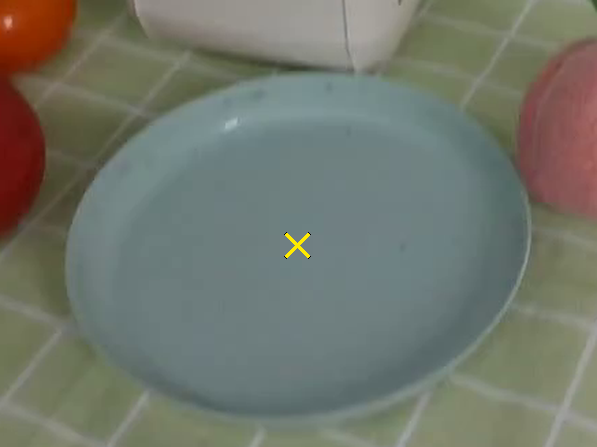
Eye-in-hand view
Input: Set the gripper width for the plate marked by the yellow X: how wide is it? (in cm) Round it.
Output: ~19cm.
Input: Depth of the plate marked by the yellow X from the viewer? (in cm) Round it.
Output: ~52cm.
